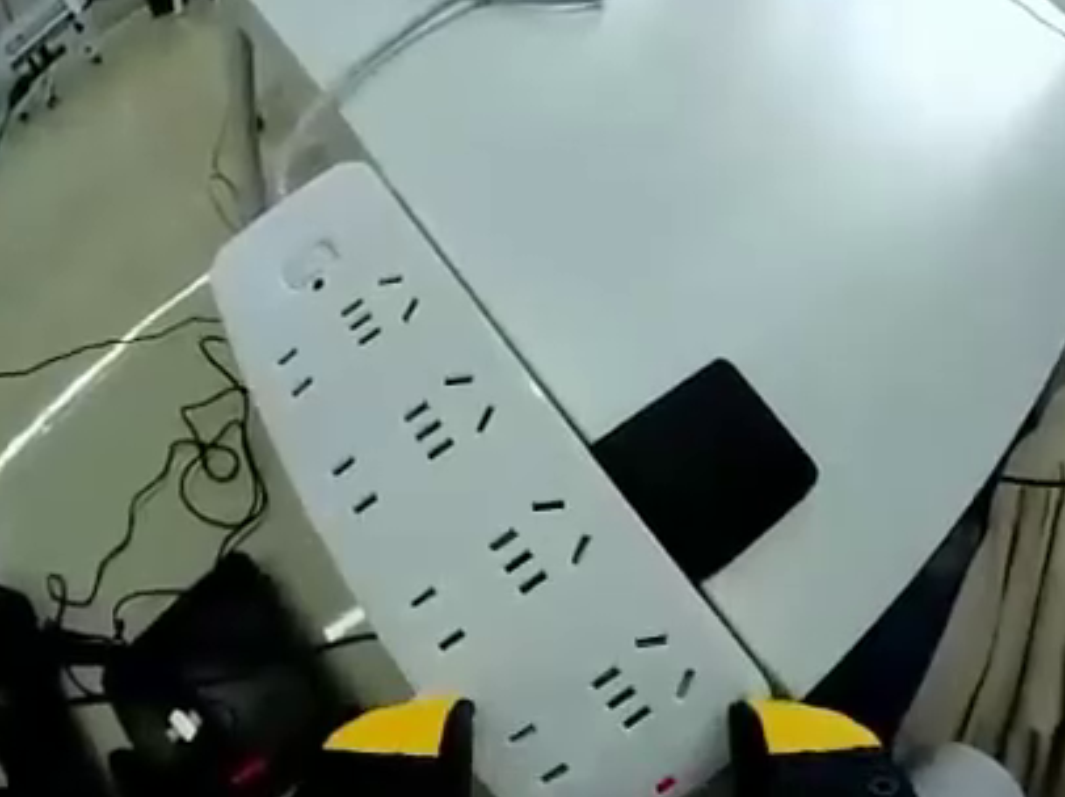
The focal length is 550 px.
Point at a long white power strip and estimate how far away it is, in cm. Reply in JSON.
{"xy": [515, 585], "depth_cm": 13.1}
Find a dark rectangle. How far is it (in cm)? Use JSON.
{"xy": [701, 462], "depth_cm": 15.8}
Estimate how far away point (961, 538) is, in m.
0.327
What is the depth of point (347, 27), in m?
0.233
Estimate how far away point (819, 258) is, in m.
0.194
